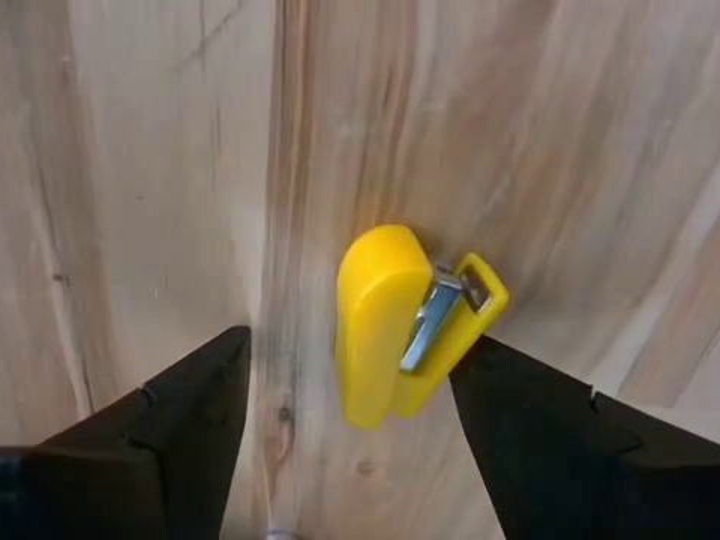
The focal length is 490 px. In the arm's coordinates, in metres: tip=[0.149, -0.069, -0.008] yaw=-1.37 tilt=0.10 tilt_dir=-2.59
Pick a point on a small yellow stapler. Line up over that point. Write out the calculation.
Small yellow stapler: pixel (417, 309)
Spot straight below the gripper: (351, 359)
Error right in the image ~ 0.009 m
Error up in the image ~ 0.022 m
Image right, in the arm's axes = (cos(yaw), sin(yaw)) = (cos(-1.37), sin(-1.37)) = (0.199, -0.980)
Image up, in the arm's axes = (-sin(yaw), cos(yaw)) = (0.980, 0.199)
Move = error right * image right + error up * image up = 0.009 * (0.199, -0.980) + 0.022 * (0.980, 0.199) = (0.023, -0.004) m
New position = tip + move = (0.149, -0.069) + (0.023, -0.004) = (0.172, -0.073) m
Length of the move = sqrt(0.023**2 + (-0.004)**2) = 0.023 m
Lined up before the move (within 0.02 m)? 0.023 >= 0.02, so no
